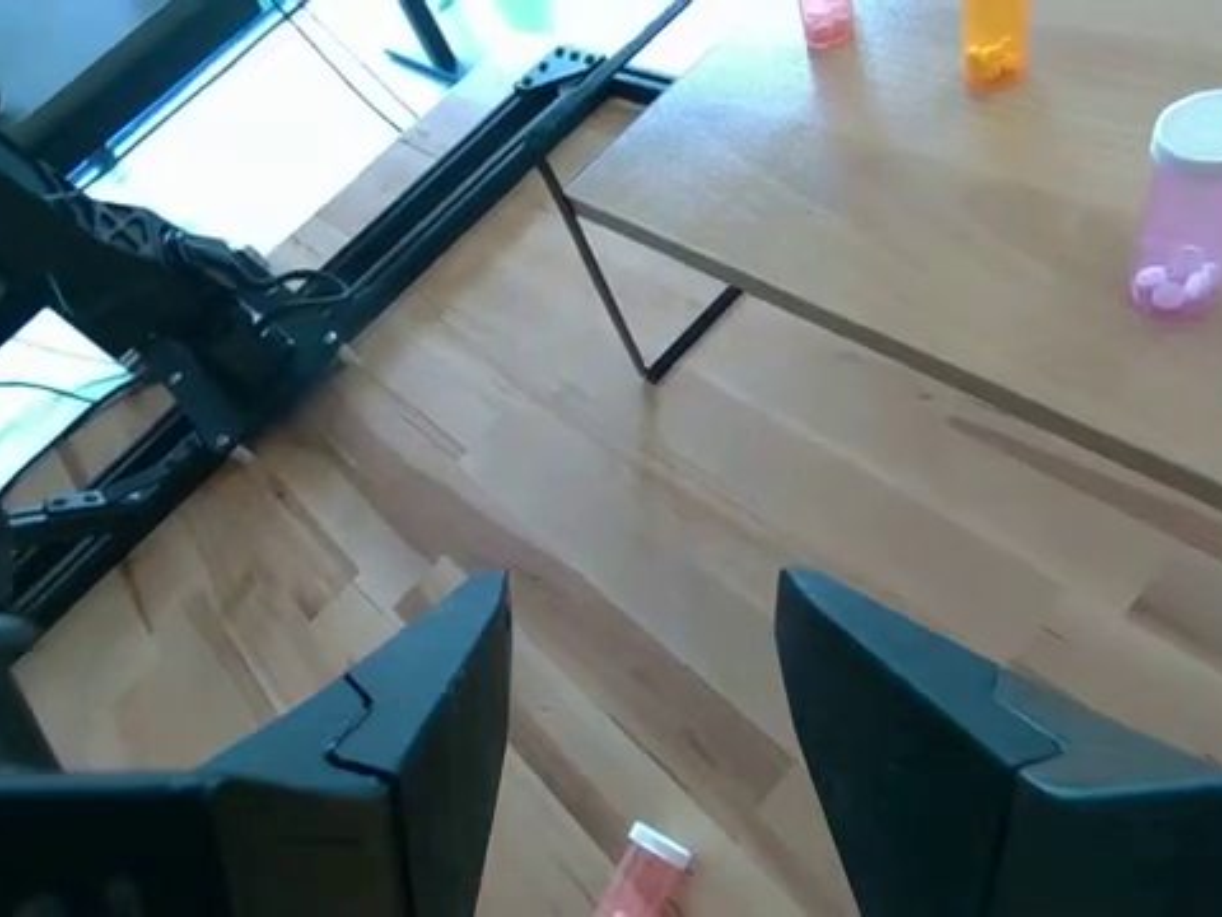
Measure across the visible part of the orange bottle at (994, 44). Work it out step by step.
True span ≈ 2.4 cm
Edges: (963, 44), (1027, 44)
Span in the image = 1027 - 963 = 64 px
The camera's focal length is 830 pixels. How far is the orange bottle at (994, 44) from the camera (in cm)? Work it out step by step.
Distance = focal length · true span / span in the image = 830 · 2.4 / 64 = 31.1 cm
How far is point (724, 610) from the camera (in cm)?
40.8
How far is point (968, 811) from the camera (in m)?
0.065
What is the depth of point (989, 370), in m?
0.261
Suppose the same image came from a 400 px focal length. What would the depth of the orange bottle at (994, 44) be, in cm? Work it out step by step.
Distance = focal length · true span / span in the image = 400 · 2.4 / 64 = 15.0 cm
